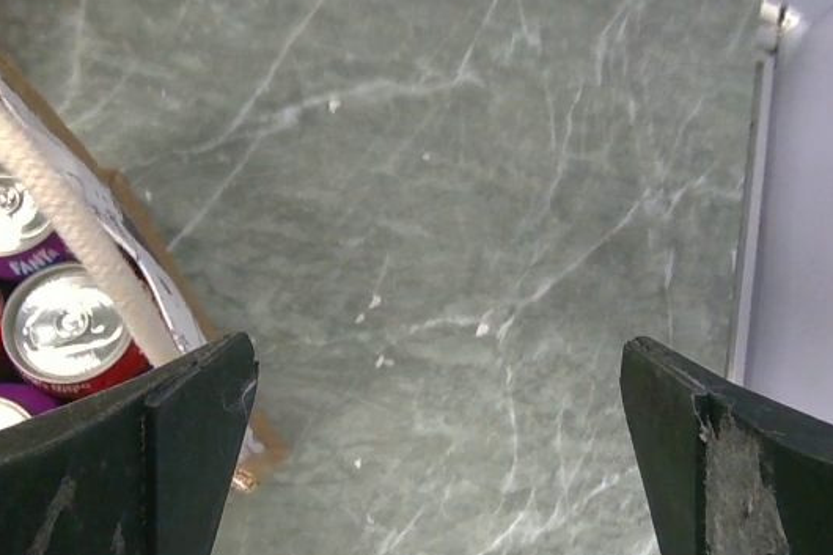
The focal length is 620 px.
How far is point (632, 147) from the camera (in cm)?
50.2
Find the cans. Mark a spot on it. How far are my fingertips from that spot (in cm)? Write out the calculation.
Where the fingertips would meet: at (448, 342), depth ≈ 14.9 cm
Cans: at (60, 316), depth ≈ 27.4 cm
Ahead = object depth − fingertip depth = 27.4 − 14.9 = 12.5 cm
Right of the fingertips ≈ -17.6 cm
Down from the fingertips ≈ 0.3 cm
Distance = √(ahead² + right² + down²) = √(12.5² + (-17.6)² + 0.3²) = 21.6 cm
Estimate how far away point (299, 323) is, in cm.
41.0
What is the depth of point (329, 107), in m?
0.448
